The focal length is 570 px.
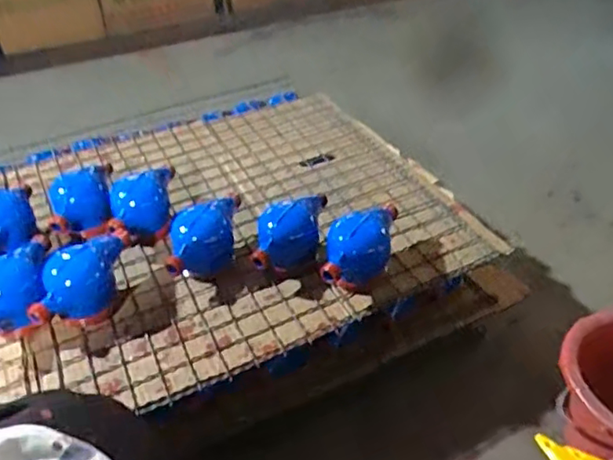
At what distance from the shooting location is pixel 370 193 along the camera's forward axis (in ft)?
3.041

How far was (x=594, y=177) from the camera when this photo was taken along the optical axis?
6.619 feet

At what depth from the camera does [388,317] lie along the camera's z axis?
75.6 cm

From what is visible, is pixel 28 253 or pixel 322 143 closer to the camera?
pixel 28 253

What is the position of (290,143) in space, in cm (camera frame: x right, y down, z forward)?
(-3.0, -15.7, 103.3)

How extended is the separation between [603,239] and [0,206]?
1044 millimetres

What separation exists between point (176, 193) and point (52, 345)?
317mm

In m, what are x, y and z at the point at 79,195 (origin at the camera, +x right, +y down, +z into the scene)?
(-0.317, -0.049, 0.795)

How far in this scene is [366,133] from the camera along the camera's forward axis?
41.28 inches

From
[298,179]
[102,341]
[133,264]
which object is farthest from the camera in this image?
[298,179]

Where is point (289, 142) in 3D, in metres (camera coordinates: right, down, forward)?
(-0.031, -0.159, 1.035)

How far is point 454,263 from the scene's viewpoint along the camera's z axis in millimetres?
792

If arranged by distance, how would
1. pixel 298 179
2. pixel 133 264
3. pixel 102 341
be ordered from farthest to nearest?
pixel 298 179, pixel 133 264, pixel 102 341

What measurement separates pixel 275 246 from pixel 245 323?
0.348 feet

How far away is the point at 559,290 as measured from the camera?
3.286 feet

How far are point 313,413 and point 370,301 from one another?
0.526ft

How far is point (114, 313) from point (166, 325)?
6.6cm

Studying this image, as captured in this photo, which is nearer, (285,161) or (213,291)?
(213,291)

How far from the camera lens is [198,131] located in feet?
3.456

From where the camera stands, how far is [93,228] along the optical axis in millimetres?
808

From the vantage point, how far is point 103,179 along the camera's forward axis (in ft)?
2.748

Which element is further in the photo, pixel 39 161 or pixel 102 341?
pixel 39 161

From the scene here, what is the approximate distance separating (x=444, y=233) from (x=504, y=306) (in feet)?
0.470
